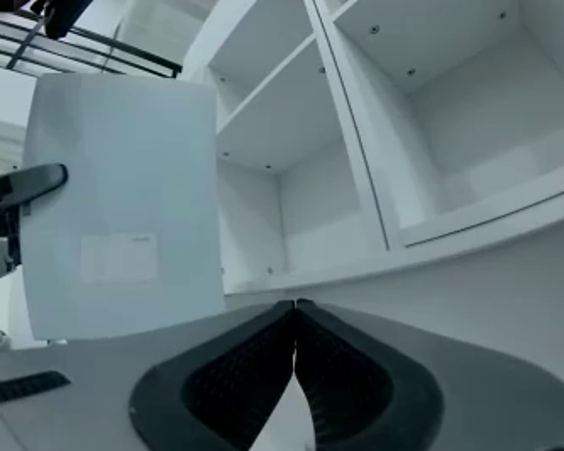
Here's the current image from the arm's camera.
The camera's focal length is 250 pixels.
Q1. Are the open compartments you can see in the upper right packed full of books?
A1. No, they look empty.

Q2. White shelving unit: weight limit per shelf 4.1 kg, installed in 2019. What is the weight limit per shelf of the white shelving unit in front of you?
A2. 4.1 kg

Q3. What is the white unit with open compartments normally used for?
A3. It is normally used for storing or displaying things.

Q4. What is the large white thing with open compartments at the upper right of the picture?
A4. It is a white shelving unit or cabinet with open compartments.

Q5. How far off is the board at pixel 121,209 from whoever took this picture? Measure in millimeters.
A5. 275

